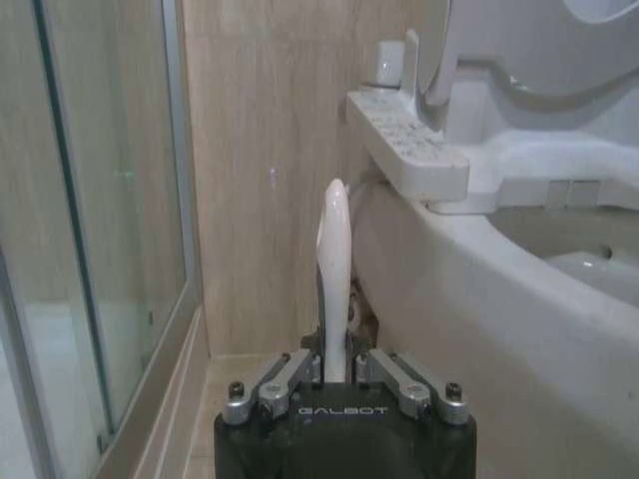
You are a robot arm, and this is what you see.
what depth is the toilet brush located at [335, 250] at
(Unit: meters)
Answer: Somewhere near 0.155 m.
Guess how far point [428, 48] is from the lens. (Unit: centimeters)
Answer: Close to 42.8 cm.
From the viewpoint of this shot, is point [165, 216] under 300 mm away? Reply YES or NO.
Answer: NO
